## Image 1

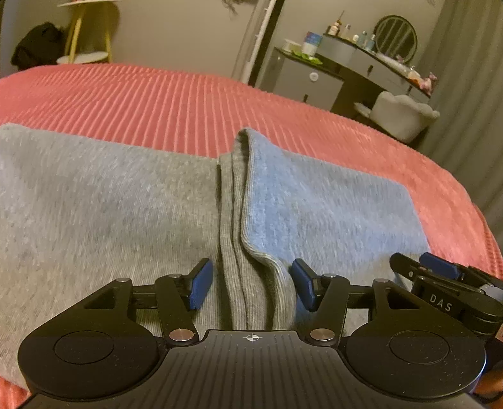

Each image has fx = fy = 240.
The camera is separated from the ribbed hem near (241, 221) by 15.6 centimeters.
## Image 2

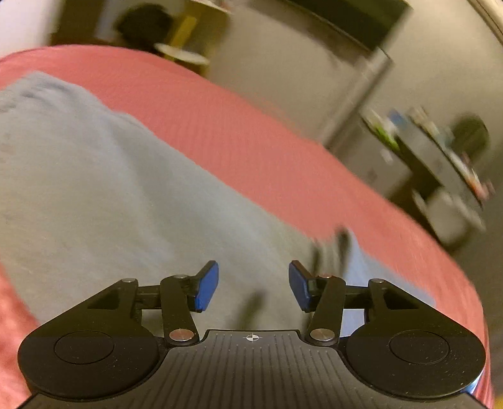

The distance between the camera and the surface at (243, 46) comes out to 157.6 centimeters.
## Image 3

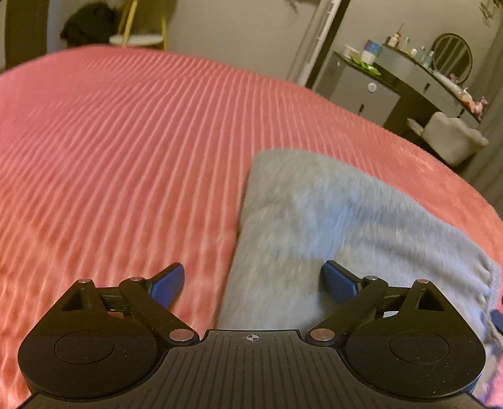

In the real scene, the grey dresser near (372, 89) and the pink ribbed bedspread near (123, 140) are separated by 138.8 centimeters, point to point.
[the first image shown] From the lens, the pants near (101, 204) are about 15.6 centimeters away.
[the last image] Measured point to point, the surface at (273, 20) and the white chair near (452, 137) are 140.8 centimeters apart.
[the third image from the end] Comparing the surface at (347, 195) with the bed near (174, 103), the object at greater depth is the bed near (174, 103).
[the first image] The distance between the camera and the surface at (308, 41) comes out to 135.2 centimeters.
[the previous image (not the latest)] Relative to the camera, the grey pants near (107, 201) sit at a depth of 17.7 centimeters.
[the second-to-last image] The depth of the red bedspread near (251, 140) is 41.4 centimeters.
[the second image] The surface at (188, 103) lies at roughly 40.9 centimeters from the camera.
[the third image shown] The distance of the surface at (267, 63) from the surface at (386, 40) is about 90.3 centimeters.
